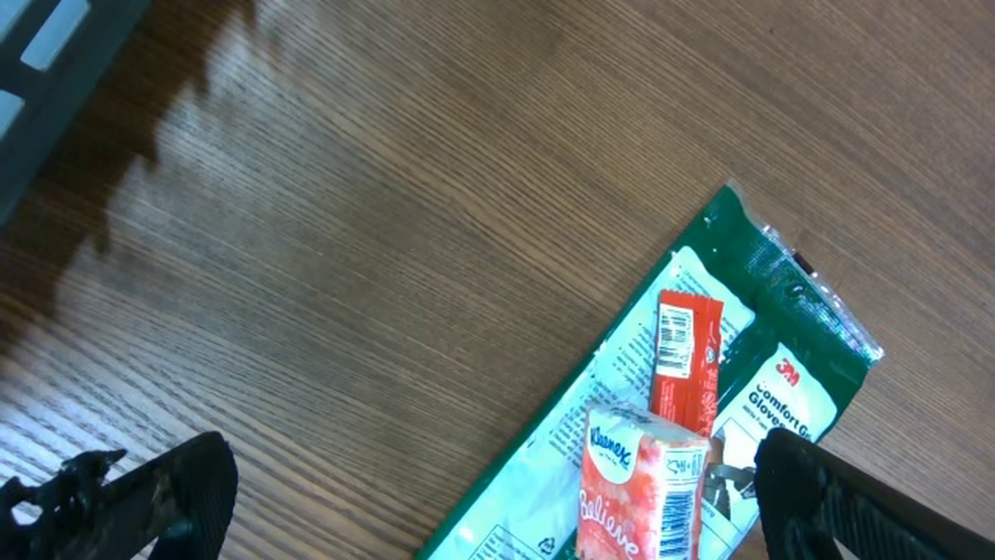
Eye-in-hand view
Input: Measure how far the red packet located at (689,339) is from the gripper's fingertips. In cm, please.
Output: 16.4 cm
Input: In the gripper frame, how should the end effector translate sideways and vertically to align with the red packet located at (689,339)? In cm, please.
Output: right 8.9 cm, then down 5.5 cm
